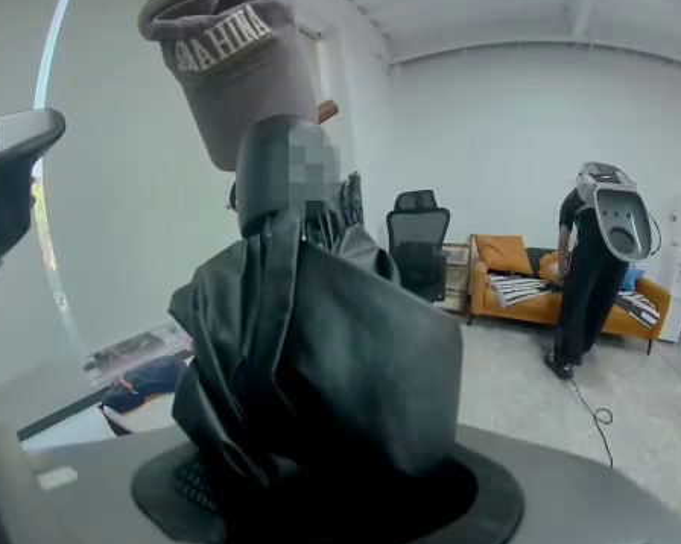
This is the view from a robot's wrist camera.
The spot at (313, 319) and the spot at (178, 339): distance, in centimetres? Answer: Roughly 141 cm in a straight line.
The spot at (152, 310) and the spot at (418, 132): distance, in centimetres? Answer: Roughly 274 cm in a straight line.
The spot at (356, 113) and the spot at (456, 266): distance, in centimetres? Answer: Roughly 169 cm in a straight line.
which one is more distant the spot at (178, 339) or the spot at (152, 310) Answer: I think the spot at (178, 339).
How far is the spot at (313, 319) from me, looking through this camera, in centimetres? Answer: Estimated at 6 cm.
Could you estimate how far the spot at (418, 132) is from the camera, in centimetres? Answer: It's 224 cm away.
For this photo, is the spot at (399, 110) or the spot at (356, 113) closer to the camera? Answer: Going with the spot at (356, 113).
